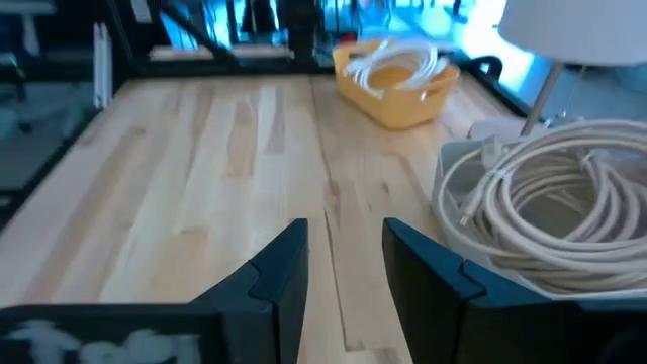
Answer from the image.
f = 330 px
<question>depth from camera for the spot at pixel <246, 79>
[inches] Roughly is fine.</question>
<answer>27 in.</answer>
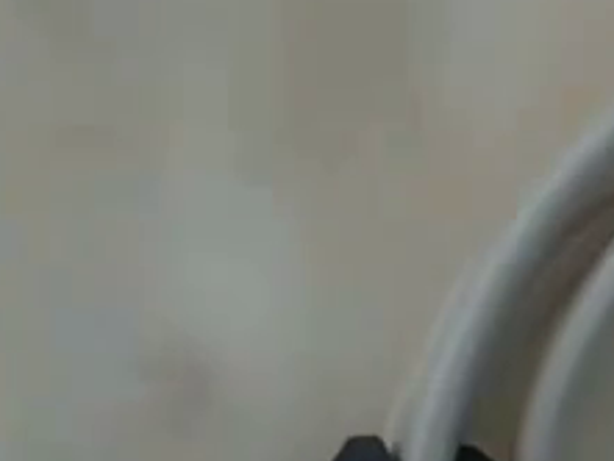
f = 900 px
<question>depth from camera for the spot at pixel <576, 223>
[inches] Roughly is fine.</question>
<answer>4 in.</answer>
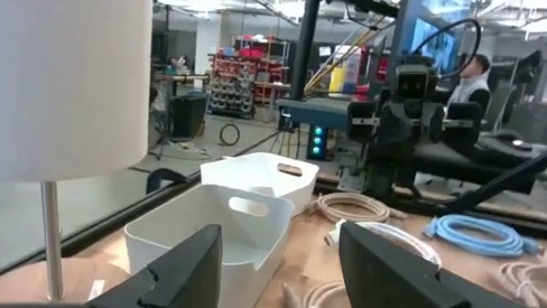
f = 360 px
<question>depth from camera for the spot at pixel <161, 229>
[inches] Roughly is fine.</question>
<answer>15 in.</answer>
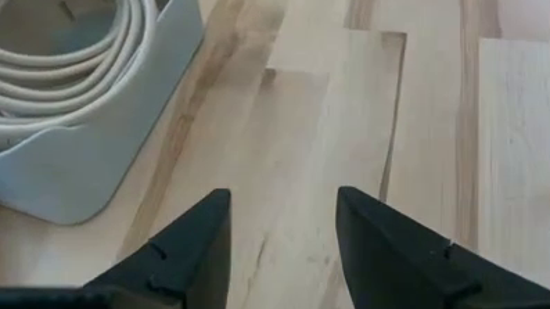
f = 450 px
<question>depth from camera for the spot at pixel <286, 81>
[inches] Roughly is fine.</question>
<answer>11 in.</answer>
